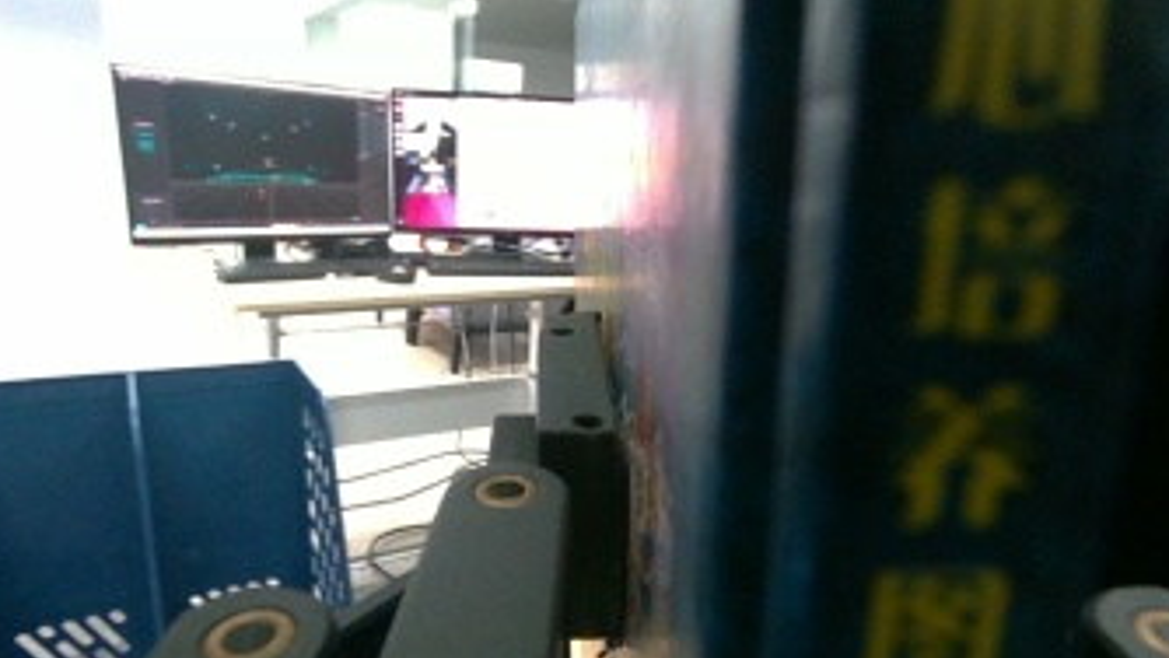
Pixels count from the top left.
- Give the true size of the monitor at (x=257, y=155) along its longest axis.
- approx. 60.6 cm
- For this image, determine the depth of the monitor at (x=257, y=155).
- approx. 172.9 cm
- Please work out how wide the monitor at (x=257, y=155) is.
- approx. 35.9 cm
